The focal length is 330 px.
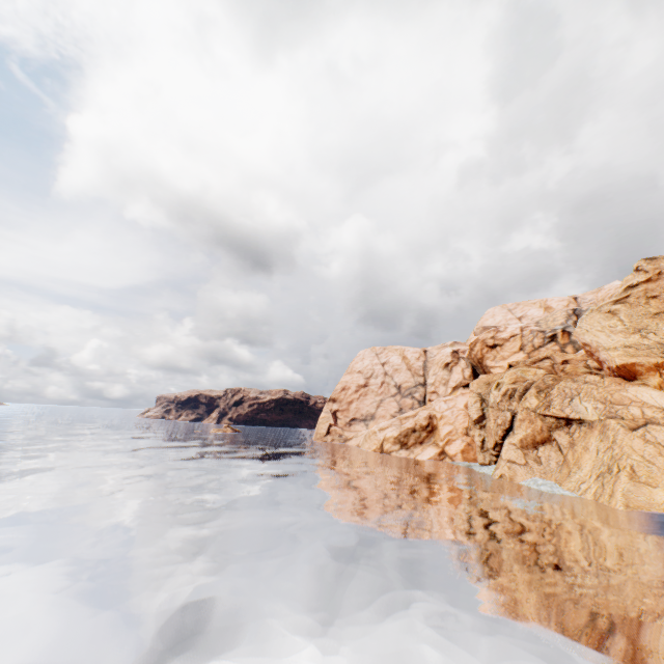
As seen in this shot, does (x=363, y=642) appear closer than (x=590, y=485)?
Yes

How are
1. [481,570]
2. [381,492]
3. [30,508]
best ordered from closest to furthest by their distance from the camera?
[481,570]
[30,508]
[381,492]

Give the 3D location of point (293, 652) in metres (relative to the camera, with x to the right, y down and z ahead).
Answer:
(-1.11, 9.14, 9.48)

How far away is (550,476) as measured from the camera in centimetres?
3753

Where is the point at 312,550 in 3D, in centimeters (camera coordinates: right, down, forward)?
(-96, 1093, 1661)

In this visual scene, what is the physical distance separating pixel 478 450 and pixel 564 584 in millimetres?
37837

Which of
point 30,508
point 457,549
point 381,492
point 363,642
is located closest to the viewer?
point 363,642

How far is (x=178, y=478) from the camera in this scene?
1228 inches

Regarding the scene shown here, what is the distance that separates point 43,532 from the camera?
1700cm

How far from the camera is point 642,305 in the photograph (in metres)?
42.2

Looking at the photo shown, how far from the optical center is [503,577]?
48.7ft

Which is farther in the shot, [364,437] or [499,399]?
[364,437]

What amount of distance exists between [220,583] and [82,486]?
2109 cm

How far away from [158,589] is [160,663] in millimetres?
4099

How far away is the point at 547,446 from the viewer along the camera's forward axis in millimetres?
40750

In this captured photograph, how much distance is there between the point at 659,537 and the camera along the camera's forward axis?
21328 mm

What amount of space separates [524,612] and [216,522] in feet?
52.7

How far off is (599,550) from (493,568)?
8.14m

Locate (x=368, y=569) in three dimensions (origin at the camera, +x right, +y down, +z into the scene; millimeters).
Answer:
(1659, 10677, 14953)

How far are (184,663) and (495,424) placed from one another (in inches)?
1838

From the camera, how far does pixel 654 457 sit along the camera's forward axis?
31.9m

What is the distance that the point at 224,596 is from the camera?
12.1 metres

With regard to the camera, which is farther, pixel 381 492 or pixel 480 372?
pixel 480 372
